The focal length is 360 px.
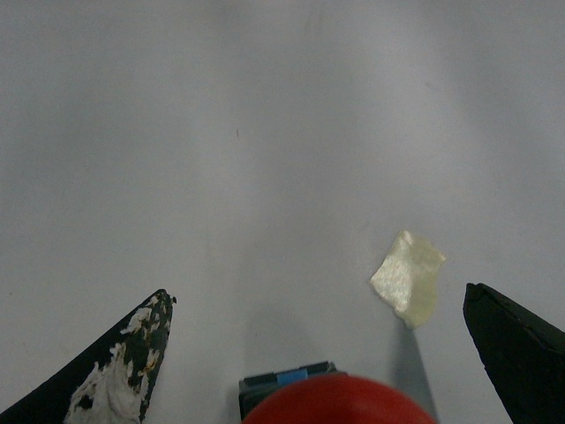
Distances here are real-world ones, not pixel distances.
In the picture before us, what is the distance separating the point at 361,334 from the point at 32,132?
6.12 inches

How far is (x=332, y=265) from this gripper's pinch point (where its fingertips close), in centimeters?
3.4

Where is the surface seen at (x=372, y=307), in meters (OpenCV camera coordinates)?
(0.029, 0.032, 0.127)

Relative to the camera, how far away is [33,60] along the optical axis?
0.536 ft

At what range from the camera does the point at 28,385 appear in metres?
0.112

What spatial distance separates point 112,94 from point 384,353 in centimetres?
15.5

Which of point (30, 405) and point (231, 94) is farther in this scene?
point (231, 94)

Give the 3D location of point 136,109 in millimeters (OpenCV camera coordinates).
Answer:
(-67, -48, 155)

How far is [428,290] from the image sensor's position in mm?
131

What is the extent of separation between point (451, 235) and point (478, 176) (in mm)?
32

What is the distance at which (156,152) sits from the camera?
14.8 centimetres

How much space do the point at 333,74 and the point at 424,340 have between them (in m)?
0.122

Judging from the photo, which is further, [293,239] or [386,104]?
[386,104]

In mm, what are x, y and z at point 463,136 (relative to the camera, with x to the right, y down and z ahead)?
(77, -37, 158)

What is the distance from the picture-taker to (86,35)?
0.170 m

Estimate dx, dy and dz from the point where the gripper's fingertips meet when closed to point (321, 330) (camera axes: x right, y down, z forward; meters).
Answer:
(0.002, 0.016, 0.023)

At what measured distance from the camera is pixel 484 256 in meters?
0.137

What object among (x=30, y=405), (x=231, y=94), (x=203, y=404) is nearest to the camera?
(x=30, y=405)

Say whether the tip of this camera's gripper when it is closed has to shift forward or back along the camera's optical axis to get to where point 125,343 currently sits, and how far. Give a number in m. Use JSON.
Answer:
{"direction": "back", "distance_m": 0.026}

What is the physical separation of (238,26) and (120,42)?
0.186 ft

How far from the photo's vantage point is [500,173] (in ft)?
0.497

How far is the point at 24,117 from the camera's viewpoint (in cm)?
15.2

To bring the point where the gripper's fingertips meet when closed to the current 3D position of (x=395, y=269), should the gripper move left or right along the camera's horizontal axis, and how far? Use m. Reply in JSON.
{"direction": "right", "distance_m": 0.031}

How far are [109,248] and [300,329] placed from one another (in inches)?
2.97

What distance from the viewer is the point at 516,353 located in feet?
0.261

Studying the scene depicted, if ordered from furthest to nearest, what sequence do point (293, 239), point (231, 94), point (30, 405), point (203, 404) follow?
point (231, 94)
point (293, 239)
point (203, 404)
point (30, 405)

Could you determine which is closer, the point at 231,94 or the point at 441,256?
the point at 441,256
